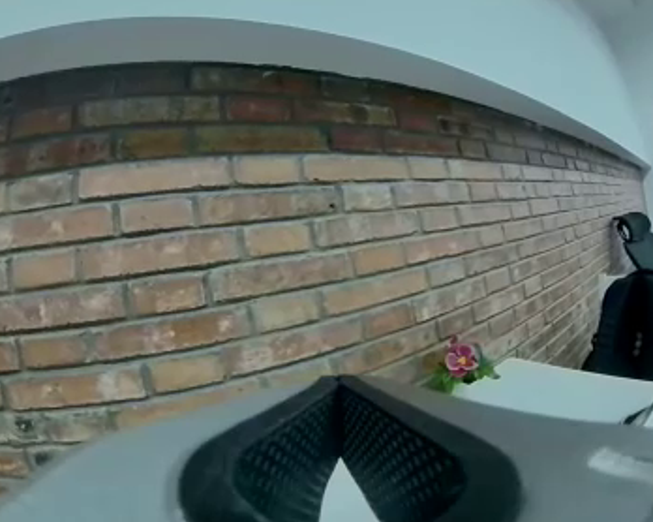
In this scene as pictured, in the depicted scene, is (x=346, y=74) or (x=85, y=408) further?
(x=346, y=74)

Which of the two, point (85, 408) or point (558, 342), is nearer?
point (85, 408)

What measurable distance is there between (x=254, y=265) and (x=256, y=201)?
0.102 m

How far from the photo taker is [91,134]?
0.332m

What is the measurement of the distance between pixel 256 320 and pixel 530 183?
0.895m

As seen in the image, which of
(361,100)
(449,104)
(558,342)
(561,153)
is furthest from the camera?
(561,153)

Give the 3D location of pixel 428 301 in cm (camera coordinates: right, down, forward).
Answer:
(21.1, 8.5, 56.5)

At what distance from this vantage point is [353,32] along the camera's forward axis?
358mm

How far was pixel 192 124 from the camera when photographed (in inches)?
15.61

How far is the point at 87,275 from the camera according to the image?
13.09 inches

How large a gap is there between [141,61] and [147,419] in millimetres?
534

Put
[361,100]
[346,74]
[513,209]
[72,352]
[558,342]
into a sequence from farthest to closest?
[558,342]
[513,209]
[361,100]
[346,74]
[72,352]

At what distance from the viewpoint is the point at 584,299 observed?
0.924m

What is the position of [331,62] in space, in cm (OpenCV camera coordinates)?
(0.8, -34.0, 42.2)

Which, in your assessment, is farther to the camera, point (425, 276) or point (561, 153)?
point (561, 153)

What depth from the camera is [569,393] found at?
468mm

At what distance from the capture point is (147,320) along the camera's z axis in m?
0.365

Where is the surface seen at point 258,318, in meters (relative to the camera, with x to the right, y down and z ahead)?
(-0.106, 0.089, 0.429)

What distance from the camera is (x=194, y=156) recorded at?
0.398 m

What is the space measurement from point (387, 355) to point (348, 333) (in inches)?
3.89

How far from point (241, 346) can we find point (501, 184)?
762 millimetres

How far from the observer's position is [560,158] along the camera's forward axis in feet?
2.930

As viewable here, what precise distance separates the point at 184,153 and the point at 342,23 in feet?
1.038
